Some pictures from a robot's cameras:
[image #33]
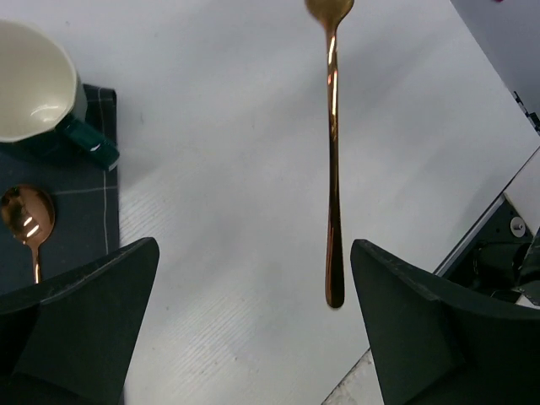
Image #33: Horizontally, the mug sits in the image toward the left.
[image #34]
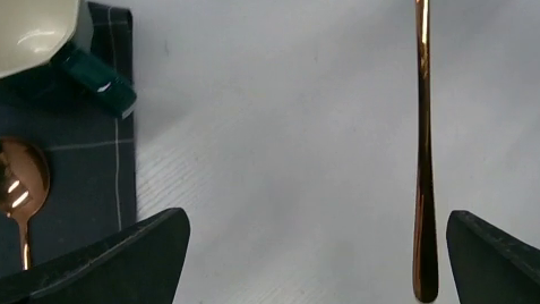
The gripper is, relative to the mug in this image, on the right.
